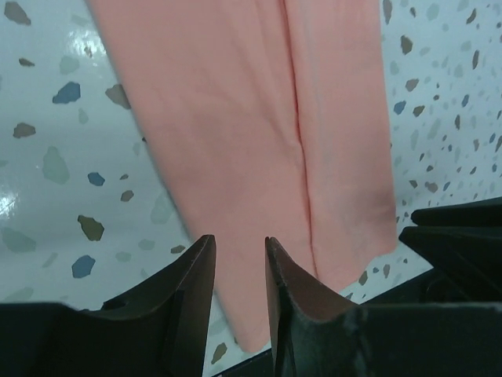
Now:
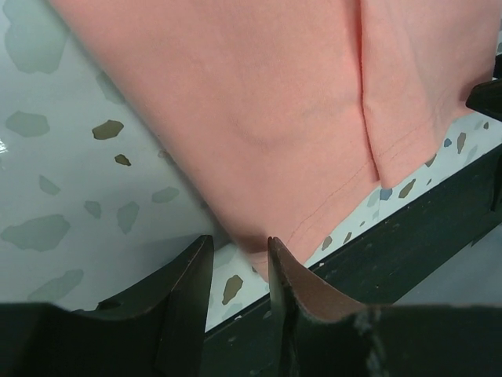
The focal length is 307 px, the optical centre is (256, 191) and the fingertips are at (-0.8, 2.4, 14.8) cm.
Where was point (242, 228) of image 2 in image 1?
[230, 314]
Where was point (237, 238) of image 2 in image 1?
[229, 317]
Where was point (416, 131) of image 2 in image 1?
[345, 263]
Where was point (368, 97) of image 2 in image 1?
[314, 242]
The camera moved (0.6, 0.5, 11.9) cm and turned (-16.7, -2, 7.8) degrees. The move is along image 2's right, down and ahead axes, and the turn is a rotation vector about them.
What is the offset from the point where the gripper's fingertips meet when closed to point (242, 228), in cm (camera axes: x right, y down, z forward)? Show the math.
Same point in image 1: (230, 314)
Lens distortion: small, but there's too little parallax to triangulate reliably
Depth by eye ≈ 15.0 cm
Right of the camera = (x - centre x) * depth / focal length = (242 - 256) * 15.0 / 307 = -0.7 cm
Down from the camera = (y - centre y) * depth / focal length = (228 - 191) * 15.0 / 307 = 1.8 cm
From the fingertips = (right, down, depth) - fingertips = (-0.7, 1.8, 15.0) - (-0.8, 2.4, 14.8) = (0.1, -0.6, 0.2) cm
Is that point where the fingertips would close? maybe
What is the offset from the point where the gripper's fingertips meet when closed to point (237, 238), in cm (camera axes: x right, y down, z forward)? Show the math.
Same point in image 1: (229, 317)
Lens distortion: small, but there's too little parallax to triangulate reliably
Depth by eye ≈ 15.1 cm
Right of the camera = (x - centre x) * depth / focal length = (237 - 256) * 15.1 / 307 = -0.9 cm
Down from the camera = (y - centre y) * depth / focal length = (238 - 191) * 15.1 / 307 = 2.3 cm
From the fingertips = (right, down, depth) - fingertips = (-0.9, 2.3, 15.1) - (-0.8, 2.4, 14.8) = (-0.1, -0.1, 0.3) cm
Is that point where the fingertips would close? yes
